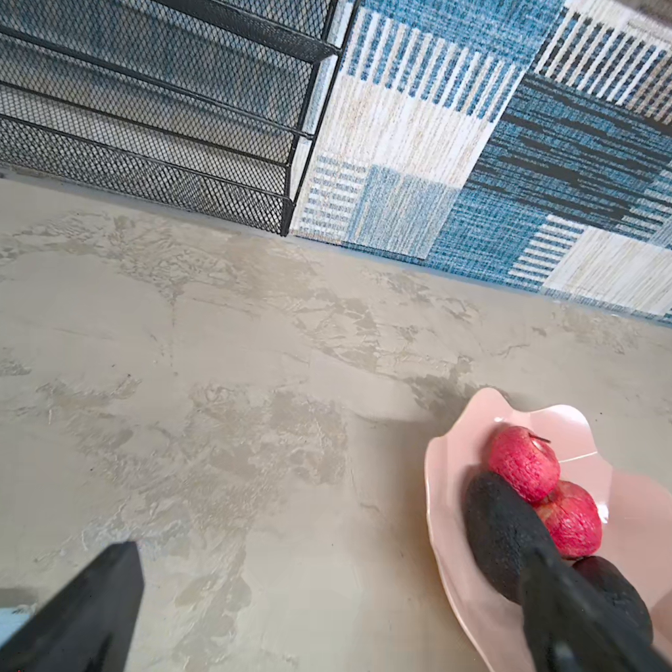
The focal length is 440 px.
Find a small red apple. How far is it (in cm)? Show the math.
Location: (520, 455)
Edge pixels: (507, 481), (544, 440)
Span in pixels = √((544 − 507)² + (481 − 440)²) = 55 px
Real span ≈ 4.6 cm
Distance from the camera = focal length × real span ÷ span in pixels = 440 × 4.6 ÷ 55 = 36.8 cm
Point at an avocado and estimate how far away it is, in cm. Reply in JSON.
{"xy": [612, 581], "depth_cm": 32.0}
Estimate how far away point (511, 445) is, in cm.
37.4
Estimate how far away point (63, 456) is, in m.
0.323
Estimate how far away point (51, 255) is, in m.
0.438
